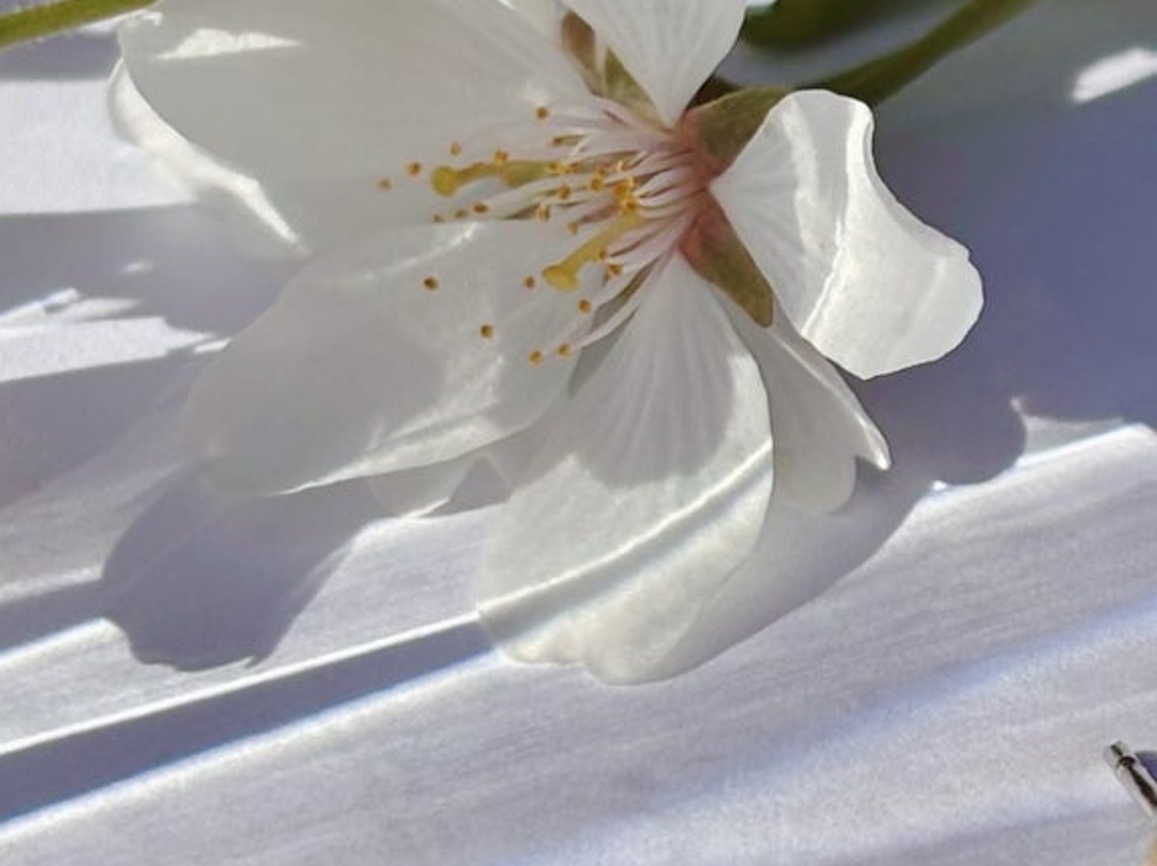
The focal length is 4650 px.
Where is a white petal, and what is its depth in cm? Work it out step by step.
Location: (342, 75)
Endpoints: (128, 69), (588, 91)
Span in the image = √((588 − 128)² + (91 − 69)²) = 461 px
Actual span ≈ 1.4 cm
Depth = focal length × actual span ÷ span in the image = 4650 × 1.4 ÷ 461 = 14.1 cm
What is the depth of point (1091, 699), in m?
0.154
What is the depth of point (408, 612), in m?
0.157
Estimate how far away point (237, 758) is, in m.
0.155
